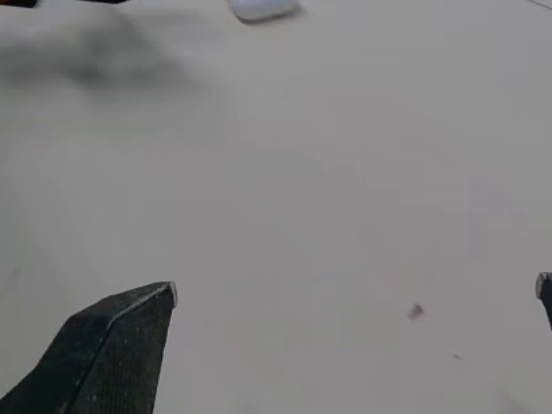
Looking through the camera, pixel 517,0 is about 344 millimetres away.
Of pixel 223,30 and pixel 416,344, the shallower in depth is pixel 416,344.
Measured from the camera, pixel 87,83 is 331 millimetres away.
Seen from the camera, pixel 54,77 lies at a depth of 341 millimetres.
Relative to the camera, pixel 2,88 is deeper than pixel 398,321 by 167 millimetres.
